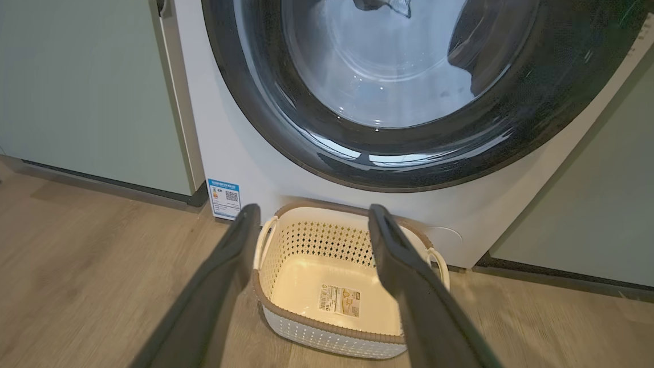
(1) Need depth of the washing machine at (226, 140) from the camera.
A. 892 millimetres B. 271 millimetres C. 492 millimetres
Solution: C
(2) Is the distance from the camera to the spot at pixel (605, 217) smaller than the distance from the camera to the spot at pixel (403, 67)?
A. Yes B. No
Solution: B
(3) Camera distance of the spot at pixel (332, 151)?
A. 1317 millimetres B. 434 millimetres C. 756 millimetres D. 249 millimetres
Solution: B
(4) Find out if the spot at pixel (123, 45) is farther than 200 millimetres from the camera
A. No B. Yes
Solution: B
(5) What distance separates the spot at pixel (271, 71) from the camera?
A. 197 millimetres B. 383 millimetres
Solution: B
(6) How far away from the viewer does the spot at pixel (293, 173) sit?
A. 221 millimetres B. 338 millimetres C. 516 millimetres
Solution: C
